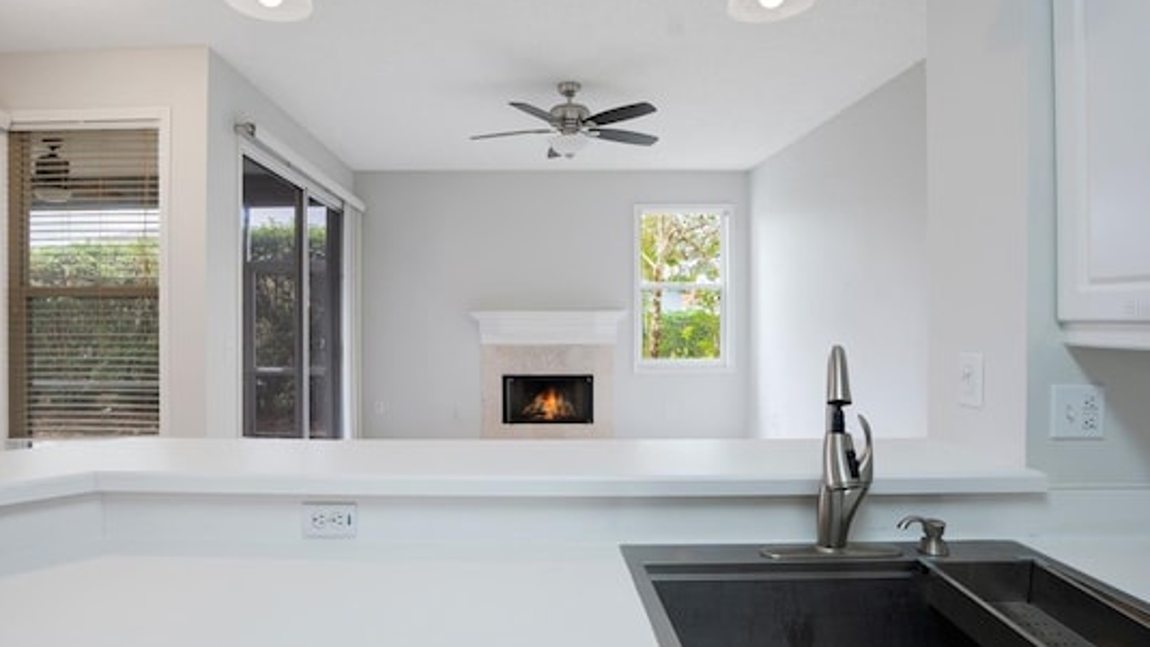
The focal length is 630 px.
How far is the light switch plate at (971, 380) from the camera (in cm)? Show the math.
Opposite edges: (971, 352), (971, 407)
Physical span ≈ 12.8 cm
Span in the image = 407 - 352 = 55 px
Distance = focal length * physical span / span in the image = 630 * 12.8 / 55 = 146.6 cm
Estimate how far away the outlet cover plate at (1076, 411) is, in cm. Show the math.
Opposite edges: (1048, 411), (1105, 411)
Physical span ≈ 11.4 cm
Span in the image = 1105 - 1048 = 57 px
Distance = focal length * physical span / span in the image = 630 * 11.4 / 57 = 126.0 cm
